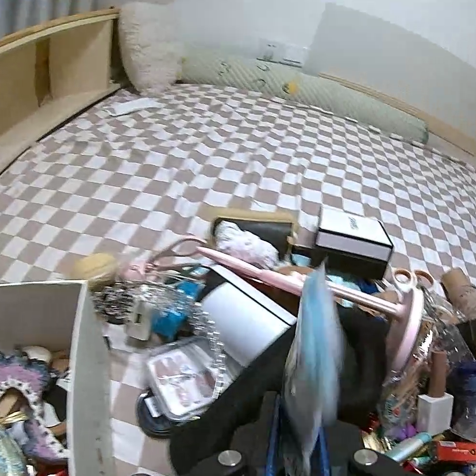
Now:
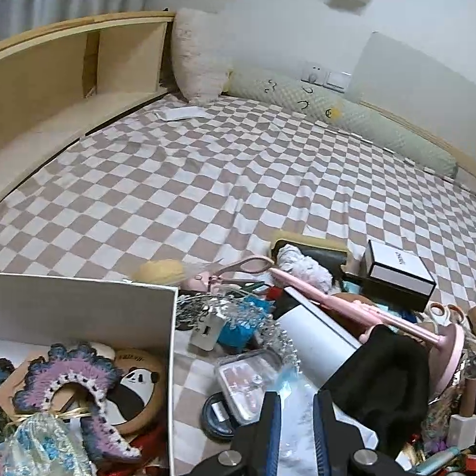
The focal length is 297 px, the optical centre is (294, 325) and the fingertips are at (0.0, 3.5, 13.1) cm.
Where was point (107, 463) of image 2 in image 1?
[41, 465]
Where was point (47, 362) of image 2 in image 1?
out of view
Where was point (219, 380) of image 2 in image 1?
[148, 373]
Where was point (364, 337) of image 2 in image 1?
[298, 313]
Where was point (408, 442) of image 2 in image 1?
[364, 430]
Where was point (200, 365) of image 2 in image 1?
[137, 358]
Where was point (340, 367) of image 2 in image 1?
[268, 348]
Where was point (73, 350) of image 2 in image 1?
[11, 356]
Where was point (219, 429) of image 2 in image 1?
[155, 425]
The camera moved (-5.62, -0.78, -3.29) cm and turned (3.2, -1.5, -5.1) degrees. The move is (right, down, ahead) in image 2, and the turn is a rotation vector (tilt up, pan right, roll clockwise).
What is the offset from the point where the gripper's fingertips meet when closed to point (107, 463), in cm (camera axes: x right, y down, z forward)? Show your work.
In image 1: (41, 465)
Lens distortion: too large to triangulate
Depth ~ 18.2 cm
Right of the camera ~ -14.8 cm
Down from the camera ~ 11.0 cm
Offset = (right, down, depth) - fingertips = (-14.8, 11.0, 18.2) - (0.0, 3.5, 13.1) = (-14.8, 7.5, 5.1) cm
Would the fingertips close on that exact spot? no
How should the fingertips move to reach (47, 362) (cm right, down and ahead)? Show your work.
In image 1: out of view, so can't triangulate
Depth ~ 20.2 cm
Right of the camera ~ -22.8 cm
Down from the camera ~ 3.5 cm
Offset = (right, down, depth) - fingertips = (-22.8, 3.5, 20.2) - (0.0, 3.5, 13.1) = (-22.8, 0.0, 7.1) cm
Would the fingertips close on that exact spot? no
